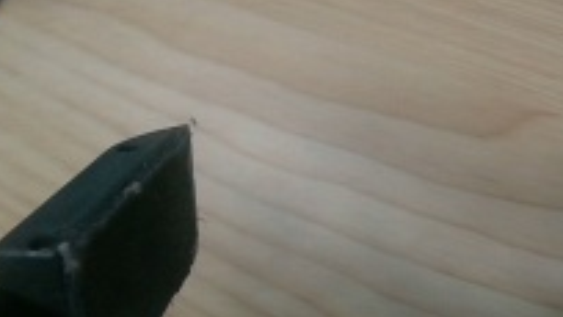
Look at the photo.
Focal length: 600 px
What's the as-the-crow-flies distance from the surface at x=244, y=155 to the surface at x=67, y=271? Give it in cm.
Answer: Around 8.3 centimeters, point to point.
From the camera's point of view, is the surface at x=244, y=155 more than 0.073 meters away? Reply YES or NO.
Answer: YES
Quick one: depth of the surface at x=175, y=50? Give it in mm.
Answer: Maybe 170 millimeters.
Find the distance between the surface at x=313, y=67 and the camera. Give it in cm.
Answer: Roughly 15.9 centimeters.
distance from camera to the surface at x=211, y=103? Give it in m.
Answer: The depth is 0.159 meters.
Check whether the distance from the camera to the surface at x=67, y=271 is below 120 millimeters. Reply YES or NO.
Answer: YES
